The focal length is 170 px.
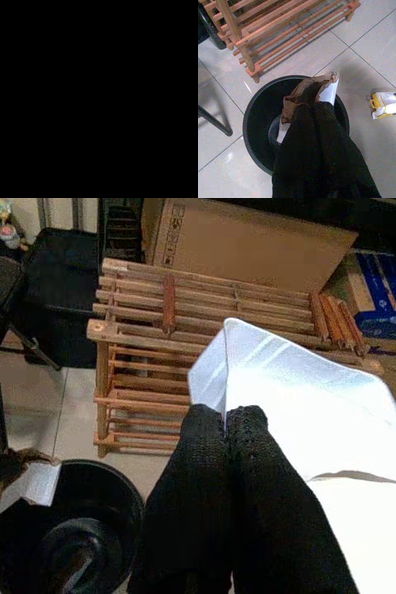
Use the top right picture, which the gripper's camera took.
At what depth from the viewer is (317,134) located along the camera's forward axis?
0.070 meters

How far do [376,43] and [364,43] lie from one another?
55 millimetres

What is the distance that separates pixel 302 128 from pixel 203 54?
797 mm

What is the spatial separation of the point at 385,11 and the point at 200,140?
100.8 cm

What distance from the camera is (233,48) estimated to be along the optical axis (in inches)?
28.07

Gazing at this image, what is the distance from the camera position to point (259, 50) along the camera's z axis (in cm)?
65.8

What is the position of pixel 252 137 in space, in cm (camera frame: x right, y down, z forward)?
(-11.2, 9.7, 42.7)

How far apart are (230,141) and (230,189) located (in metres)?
0.162

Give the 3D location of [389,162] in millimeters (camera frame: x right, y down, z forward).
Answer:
(333, 229, 601)

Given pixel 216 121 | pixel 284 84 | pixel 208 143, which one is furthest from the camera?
pixel 208 143

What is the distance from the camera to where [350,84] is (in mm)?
702

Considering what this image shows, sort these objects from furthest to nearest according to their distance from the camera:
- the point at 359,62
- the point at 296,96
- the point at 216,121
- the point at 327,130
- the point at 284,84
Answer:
the point at 359,62, the point at 216,121, the point at 284,84, the point at 296,96, the point at 327,130

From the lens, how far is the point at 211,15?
0.530m

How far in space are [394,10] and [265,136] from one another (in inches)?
33.75

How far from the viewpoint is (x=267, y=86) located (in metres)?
0.427

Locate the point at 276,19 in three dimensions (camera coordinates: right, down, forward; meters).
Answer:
(-0.056, -0.221, 0.463)

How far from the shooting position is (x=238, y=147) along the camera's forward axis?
613mm

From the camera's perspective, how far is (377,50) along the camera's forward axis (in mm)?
755

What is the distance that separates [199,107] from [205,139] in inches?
8.43

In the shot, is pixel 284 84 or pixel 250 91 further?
pixel 250 91

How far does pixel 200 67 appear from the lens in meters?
0.706

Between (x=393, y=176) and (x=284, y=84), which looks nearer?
(x=284, y=84)

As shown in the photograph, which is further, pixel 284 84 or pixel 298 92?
pixel 284 84
